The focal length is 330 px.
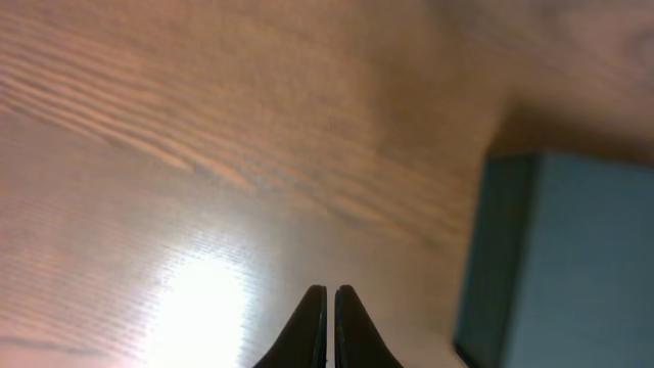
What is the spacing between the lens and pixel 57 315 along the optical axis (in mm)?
290

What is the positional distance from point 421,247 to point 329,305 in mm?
100

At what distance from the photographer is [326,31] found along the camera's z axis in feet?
0.978

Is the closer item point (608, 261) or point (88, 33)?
point (608, 261)

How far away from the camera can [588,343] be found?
0.772ft

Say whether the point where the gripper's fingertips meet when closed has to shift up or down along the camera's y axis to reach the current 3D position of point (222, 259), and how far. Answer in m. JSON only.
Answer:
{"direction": "down", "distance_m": 0.034}

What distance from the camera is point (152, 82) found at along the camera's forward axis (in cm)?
29.0

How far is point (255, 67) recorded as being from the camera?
0.295 metres

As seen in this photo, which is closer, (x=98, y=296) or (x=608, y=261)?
(x=608, y=261)

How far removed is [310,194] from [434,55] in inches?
6.76

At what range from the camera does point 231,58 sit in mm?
294

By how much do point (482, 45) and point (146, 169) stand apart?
32.6 centimetres

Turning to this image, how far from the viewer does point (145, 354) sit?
0.971 feet

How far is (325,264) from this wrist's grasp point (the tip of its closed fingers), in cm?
21.2

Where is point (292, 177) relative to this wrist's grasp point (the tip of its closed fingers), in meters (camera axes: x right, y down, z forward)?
(-0.032, -0.040, 0.205)

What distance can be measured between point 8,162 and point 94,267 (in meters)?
0.116

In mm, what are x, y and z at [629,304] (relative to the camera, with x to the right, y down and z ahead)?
(216, 86, 236)

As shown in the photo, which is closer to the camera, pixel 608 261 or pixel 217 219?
pixel 608 261

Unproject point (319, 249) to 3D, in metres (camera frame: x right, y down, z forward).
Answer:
(-0.009, 0.060, 0.303)

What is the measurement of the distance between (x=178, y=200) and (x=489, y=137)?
29.1 cm

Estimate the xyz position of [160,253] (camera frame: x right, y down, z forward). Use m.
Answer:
(-0.150, 0.061, 0.294)

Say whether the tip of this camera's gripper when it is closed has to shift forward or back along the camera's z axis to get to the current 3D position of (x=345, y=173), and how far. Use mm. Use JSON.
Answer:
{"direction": "forward", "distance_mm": 207}

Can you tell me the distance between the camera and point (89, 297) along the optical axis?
0.292m

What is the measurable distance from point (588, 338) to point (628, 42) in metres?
0.280

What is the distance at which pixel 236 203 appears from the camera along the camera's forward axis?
11.71 inches
